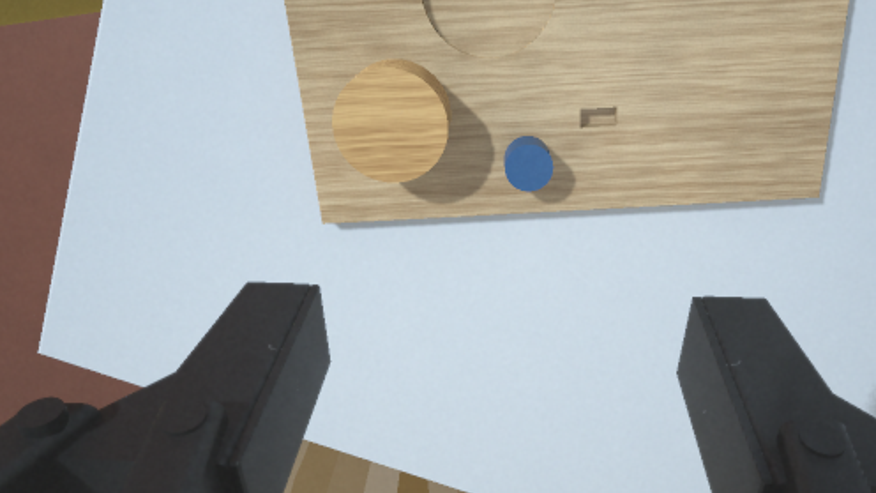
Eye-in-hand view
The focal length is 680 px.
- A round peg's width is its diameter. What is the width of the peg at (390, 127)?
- around 0.042 metres
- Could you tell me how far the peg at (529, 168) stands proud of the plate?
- around 0.014 metres
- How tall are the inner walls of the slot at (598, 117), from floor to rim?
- around 0.006 metres
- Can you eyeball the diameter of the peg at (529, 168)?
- around 0.019 metres
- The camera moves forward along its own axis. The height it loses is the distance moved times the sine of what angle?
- around 67°
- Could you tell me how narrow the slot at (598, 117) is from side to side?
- around 0.007 metres
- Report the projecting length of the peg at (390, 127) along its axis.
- around 0.023 metres
